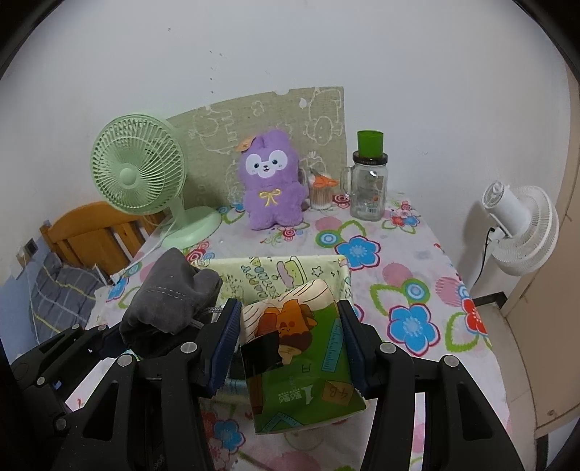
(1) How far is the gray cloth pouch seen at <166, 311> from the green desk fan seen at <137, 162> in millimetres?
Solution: The Euclidean distance from the gray cloth pouch seen at <166, 311> to the green desk fan seen at <137, 162> measures 338 millimetres.
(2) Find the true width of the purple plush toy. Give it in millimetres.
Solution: The true width of the purple plush toy is 117 millimetres.
